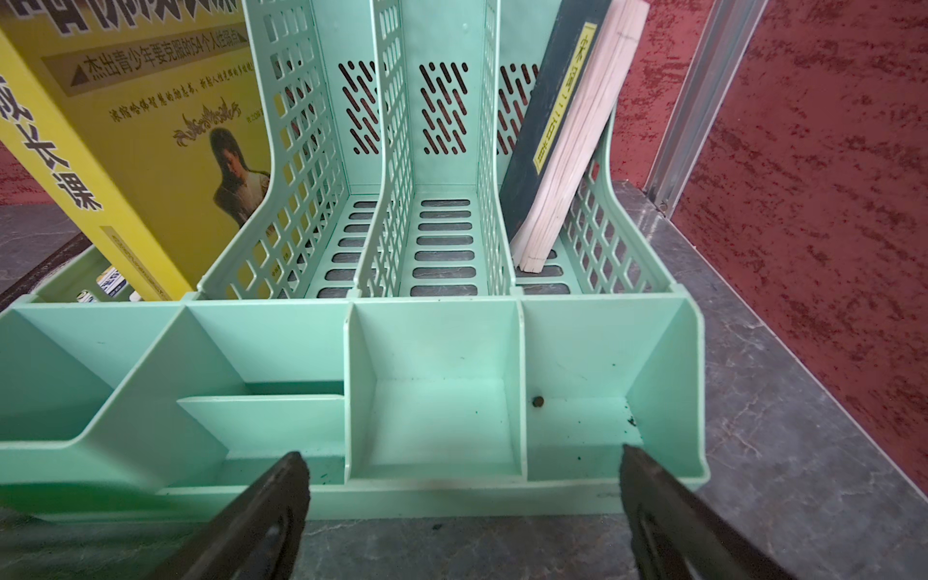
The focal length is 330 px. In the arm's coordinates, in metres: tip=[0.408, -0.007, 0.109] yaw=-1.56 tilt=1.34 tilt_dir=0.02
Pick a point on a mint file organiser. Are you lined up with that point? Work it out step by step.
Mint file organiser: pixel (437, 401)
Spot straight below the gripper: (466, 564)
Gap right in the image ≈ -0.015 m
Gap up in the image ≈ 0.066 m
Image right, in the arm's axes = (cos(yaw), sin(yaw)) = (cos(-1.56), sin(-1.56)) = (0.011, -1.000)
Image up, in the arm's axes = (-sin(yaw), cos(yaw)) = (1.000, 0.011)
Move = gap right × image right + gap up × image up = -0.015 × (0.011, -1.000) + 0.066 × (1.000, 0.011) = (0.066, 0.016) m
Target = tip + move = (0.408, -0.007) + (0.066, 0.016) = (0.474, 0.009) m
Distance to move = √(0.066² + 0.016²) = 0.068 m
Lined up (within 0.02 m)? 0.068 ≥ 0.02, so no
